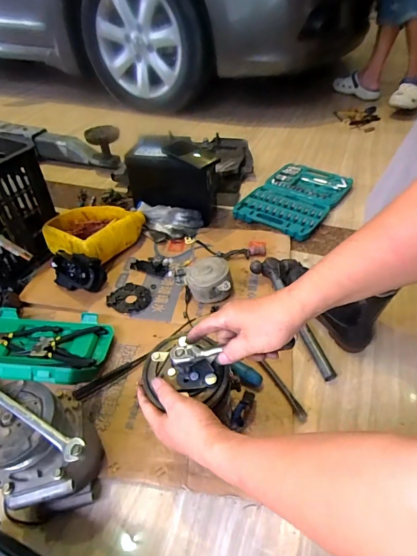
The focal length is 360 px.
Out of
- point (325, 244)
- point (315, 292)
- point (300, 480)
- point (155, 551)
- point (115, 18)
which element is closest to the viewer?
point (300, 480)

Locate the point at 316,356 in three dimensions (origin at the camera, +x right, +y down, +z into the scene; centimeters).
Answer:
(21.5, 15.7, 70.6)

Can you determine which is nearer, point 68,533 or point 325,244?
point 68,533

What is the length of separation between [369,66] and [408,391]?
6.722ft

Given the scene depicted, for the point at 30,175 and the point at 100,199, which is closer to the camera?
the point at 30,175

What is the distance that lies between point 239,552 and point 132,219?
757mm

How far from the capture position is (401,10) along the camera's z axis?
179.2cm

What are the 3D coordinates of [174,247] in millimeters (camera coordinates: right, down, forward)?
(-95, -84, 1004)

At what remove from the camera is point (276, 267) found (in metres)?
0.877

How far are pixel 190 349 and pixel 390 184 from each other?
404 millimetres

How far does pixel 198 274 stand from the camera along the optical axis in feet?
2.690

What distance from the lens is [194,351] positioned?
0.444 meters

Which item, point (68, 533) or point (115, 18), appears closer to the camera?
point (68, 533)

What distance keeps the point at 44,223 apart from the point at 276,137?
1134 millimetres

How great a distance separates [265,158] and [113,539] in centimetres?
139.0

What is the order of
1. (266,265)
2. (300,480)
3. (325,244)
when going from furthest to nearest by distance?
(325,244) > (266,265) > (300,480)

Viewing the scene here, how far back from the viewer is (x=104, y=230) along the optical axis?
0.888 metres

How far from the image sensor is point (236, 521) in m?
0.516

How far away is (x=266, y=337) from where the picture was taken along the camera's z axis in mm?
386

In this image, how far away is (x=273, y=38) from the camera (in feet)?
5.092

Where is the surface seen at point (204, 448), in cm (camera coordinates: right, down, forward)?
(-0.4, 17.7, 36.7)

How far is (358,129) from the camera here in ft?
5.730

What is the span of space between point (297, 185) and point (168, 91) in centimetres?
87.9
